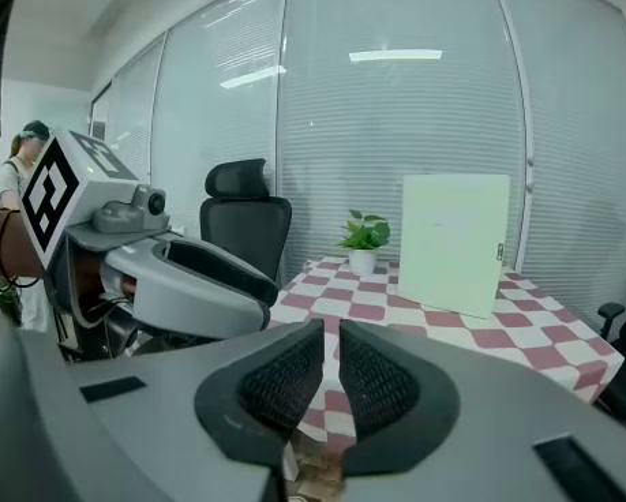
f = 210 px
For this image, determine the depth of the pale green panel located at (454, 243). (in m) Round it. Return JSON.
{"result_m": 0.41}
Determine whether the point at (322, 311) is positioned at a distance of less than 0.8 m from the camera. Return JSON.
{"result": true}
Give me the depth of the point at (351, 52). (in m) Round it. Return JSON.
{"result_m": 0.64}
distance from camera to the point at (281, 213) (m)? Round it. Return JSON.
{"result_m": 0.83}
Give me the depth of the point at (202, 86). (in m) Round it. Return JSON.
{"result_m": 0.93}
